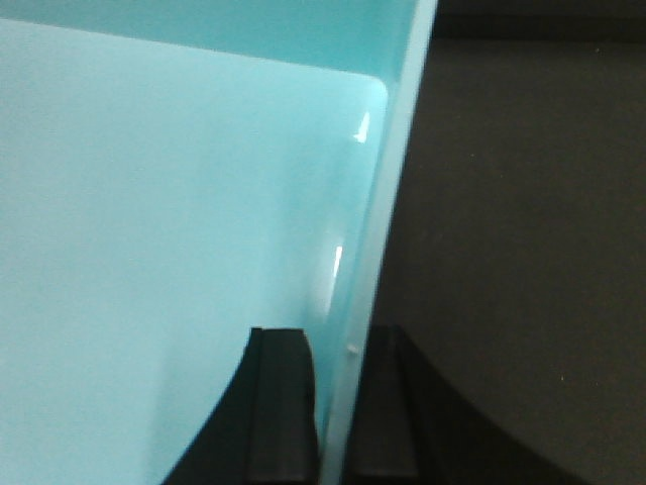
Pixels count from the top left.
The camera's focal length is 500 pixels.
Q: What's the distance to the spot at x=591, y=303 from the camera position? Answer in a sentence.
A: I'd estimate 47.9 centimeters.
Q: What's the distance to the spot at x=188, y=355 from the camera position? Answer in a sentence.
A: I'd estimate 20.0 centimeters.
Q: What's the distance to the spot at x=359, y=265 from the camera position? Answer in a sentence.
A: I'd estimate 11.0 centimeters.
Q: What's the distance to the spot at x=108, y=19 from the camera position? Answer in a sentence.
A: I'd estimate 20.2 centimeters.
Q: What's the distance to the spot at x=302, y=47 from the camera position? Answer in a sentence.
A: I'd estimate 19.7 centimeters.
